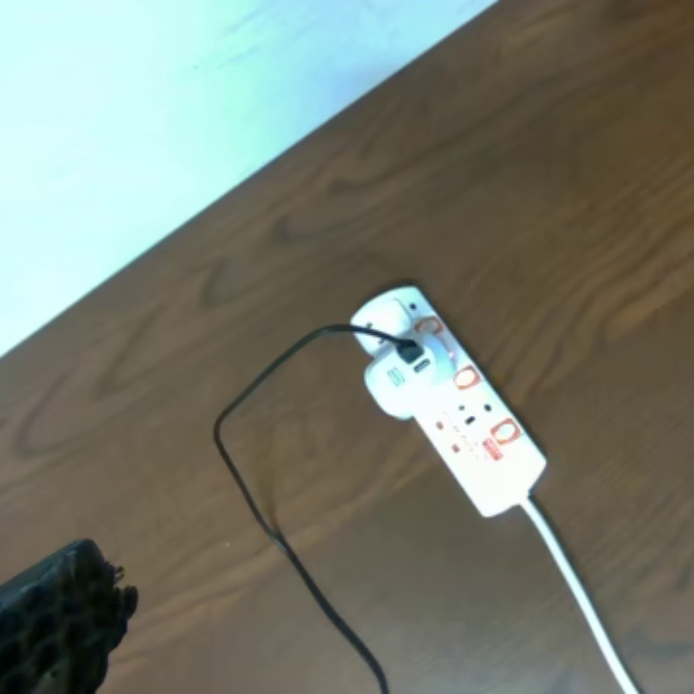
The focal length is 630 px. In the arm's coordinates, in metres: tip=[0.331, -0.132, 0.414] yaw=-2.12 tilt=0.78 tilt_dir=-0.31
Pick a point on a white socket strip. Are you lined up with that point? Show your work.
White socket strip: pixel (471, 425)
Spot straight below the gripper: (527, 561)
Offset right in the picture ≈ -0.037 m
Offset up in the picture ≈ 0.103 m
Picture right, in the arm's axes = (cos(yaw), sin(yaw)) = (cos(-2.12), sin(-2.12)) = (-0.522, -0.853)
Picture up, in the arm's axes = (-sin(yaw), cos(yaw)) = (0.853, -0.522)
Move = offset right × picture right + offset up × picture up = -0.037 × (-0.522, -0.853) + 0.103 × (0.853, -0.522) = (0.107, -0.022) m
Goal = tip + move = (0.331, -0.132) + (0.107, -0.022) = (0.438, -0.154) m
Distance to move = √(0.107² + (-0.022)²) = 0.109 m
Lined up (within 0.02 m)? 0.109 ≥ 0.02, so no
